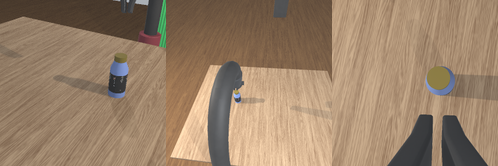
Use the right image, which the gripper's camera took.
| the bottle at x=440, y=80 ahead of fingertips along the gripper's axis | 0.098 m |
